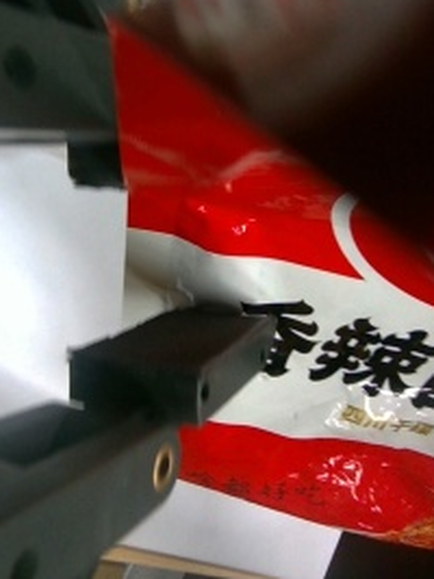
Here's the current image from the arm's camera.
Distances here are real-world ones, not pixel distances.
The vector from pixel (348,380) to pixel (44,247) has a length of 0.122 m.
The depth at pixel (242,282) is 0.092 m.
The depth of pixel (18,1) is 0.059 m.
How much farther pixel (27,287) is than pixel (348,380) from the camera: 0.057 m.
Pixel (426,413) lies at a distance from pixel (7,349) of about 0.146 m.
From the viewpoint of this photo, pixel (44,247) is 0.182 m away.
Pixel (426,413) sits 0.130 m from the camera.
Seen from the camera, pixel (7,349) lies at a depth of 0.184 m.
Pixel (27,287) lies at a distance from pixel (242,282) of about 0.119 m.
